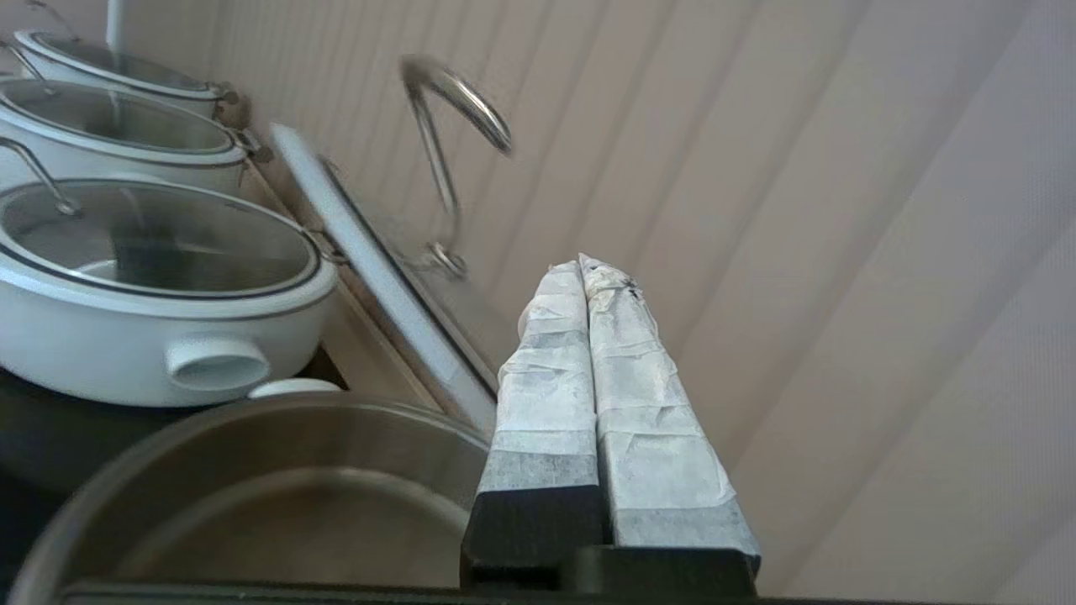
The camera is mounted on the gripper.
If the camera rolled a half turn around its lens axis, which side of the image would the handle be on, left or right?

right

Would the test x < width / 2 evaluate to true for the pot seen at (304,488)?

yes

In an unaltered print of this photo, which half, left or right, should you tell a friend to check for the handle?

left

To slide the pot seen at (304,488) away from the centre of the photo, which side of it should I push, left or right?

right

